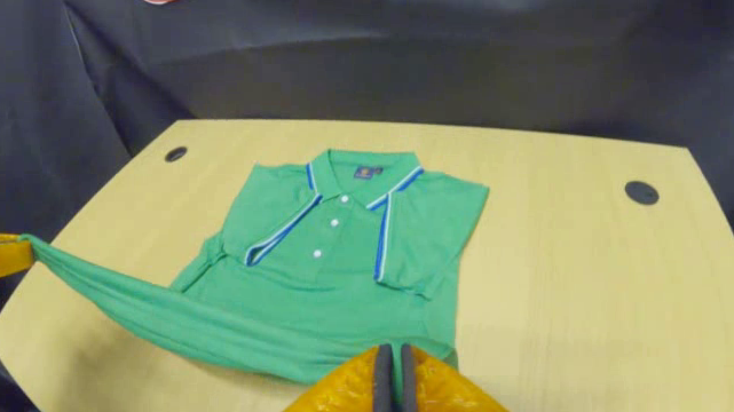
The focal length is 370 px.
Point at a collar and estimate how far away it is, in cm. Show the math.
Position in the image: (397, 161)
Edges: (307, 178), (412, 181)
Size in the image = √((412 - 307)² + (181 - 178)²) = 105 px
Actual size ≈ 16.2 cm
Distance from the camera = focal length · actual size / size in the image = 370 · 16.2 / 105 = 57.1 cm
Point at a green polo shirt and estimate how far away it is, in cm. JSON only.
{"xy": [322, 278], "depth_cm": 40.8}
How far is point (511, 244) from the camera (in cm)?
42.2
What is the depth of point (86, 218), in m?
0.542
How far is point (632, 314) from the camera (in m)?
0.313
